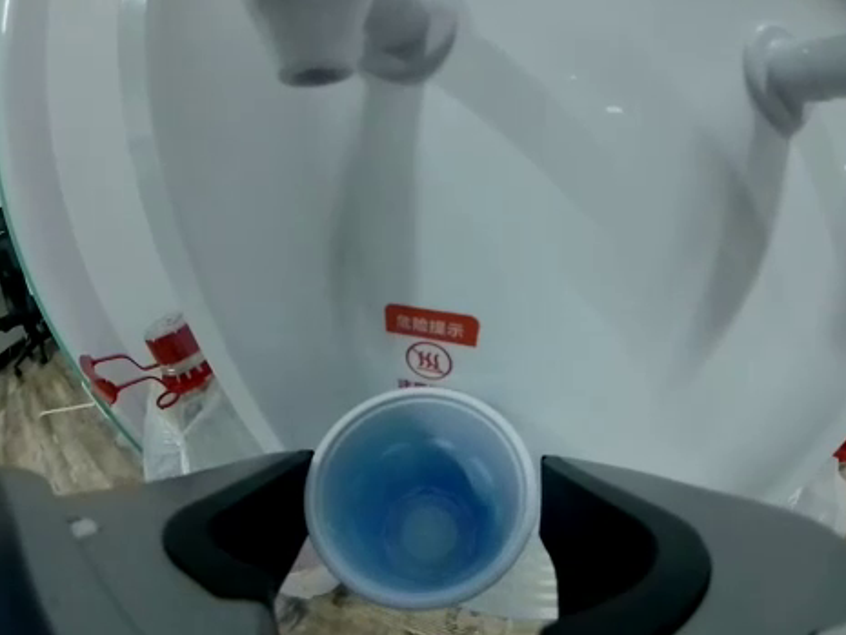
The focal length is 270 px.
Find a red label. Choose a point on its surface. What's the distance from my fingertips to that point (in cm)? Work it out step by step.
Where the fingertips would meet: pixel (400, 456), depth ≈ 10.7 cm
Red label: pixel (404, 319), depth ≈ 9.6 cm
Ahead = object depth - fingertip depth = 9.6 - 10.7 = -1.1 cm
Right of the fingertips ≈ 0.2 cm
Down from the fingertips ≈ -5.6 cm
Distance = sqrt(ahead^2 + right^2 + down^2) = sqrt((-1.1)^2 + 0.2^2 + (-5.6)^2) = 5.7 cm
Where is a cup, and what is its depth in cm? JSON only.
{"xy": [424, 484], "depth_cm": 10.2}
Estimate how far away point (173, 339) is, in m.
0.203
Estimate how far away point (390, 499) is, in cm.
9.9
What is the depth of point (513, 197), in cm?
6.6
